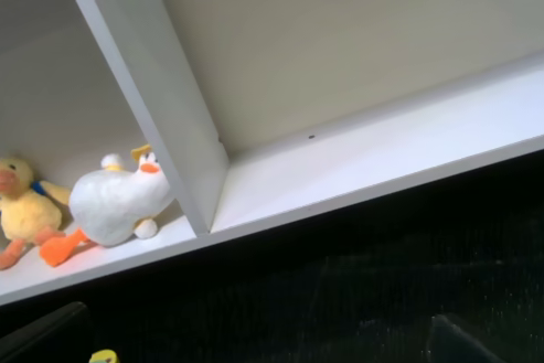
**Question:** how far forward along the gripper's axis is the yellow duck located at (28, 214) relative to the finger tips
**Answer:** 28.8 centimeters.

**Question:** Is the yellow duck located at (28, 214) to the gripper's left or to its right?
**Answer:** Left.

